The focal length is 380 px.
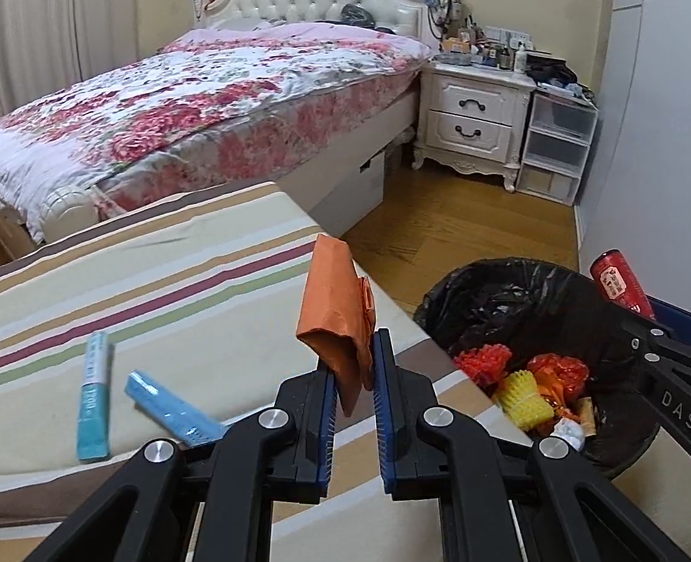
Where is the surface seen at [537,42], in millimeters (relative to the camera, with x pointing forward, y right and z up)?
(1501, 1024, 1252)

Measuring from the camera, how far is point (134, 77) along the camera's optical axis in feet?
3.77

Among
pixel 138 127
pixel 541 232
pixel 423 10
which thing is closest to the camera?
pixel 138 127

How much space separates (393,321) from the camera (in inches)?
9.66

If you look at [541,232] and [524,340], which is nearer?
[524,340]

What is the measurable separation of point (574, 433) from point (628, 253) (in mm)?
710

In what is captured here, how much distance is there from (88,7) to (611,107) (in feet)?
11.01

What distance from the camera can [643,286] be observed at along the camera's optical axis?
0.62 metres

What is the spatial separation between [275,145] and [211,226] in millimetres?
572

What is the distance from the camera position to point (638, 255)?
684mm

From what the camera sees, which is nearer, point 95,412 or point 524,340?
point 95,412

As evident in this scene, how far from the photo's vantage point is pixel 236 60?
3.934 ft

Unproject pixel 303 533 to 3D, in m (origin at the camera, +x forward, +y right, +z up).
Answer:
(0.147, -0.020, -0.120)

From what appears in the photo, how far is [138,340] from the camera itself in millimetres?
231

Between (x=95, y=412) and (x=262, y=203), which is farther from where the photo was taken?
(x=262, y=203)

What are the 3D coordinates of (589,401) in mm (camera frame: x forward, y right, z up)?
(352, 281, -146)

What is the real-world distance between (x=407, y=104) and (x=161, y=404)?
1672 millimetres

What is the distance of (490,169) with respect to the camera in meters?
1.67

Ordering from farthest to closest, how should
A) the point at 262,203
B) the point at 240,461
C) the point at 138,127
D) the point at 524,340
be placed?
the point at 138,127 > the point at 524,340 > the point at 262,203 > the point at 240,461

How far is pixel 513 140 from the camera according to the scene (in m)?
1.53

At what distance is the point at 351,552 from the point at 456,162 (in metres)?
1.81

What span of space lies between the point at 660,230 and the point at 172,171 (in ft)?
3.19

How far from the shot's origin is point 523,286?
39.7 cm
